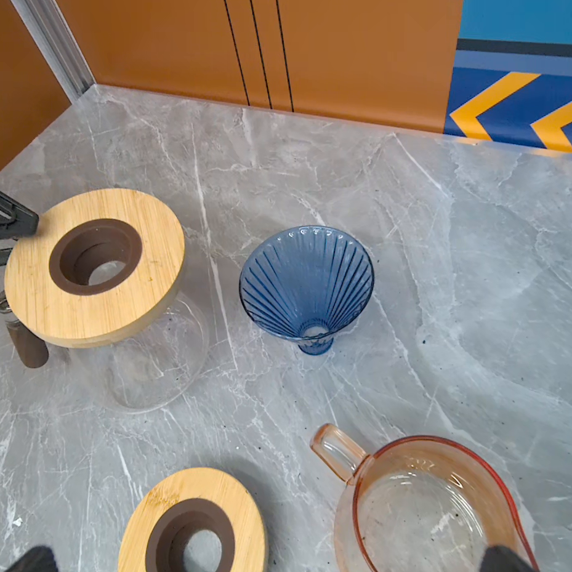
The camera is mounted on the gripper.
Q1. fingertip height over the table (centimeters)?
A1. 20.3 cm

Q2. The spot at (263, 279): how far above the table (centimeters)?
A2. 6.5 cm

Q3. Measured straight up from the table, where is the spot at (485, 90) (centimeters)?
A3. 3.2 cm

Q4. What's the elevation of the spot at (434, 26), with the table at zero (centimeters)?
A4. 8.6 cm

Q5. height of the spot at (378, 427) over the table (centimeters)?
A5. 0.0 cm

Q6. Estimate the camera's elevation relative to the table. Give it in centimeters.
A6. 30.8 cm

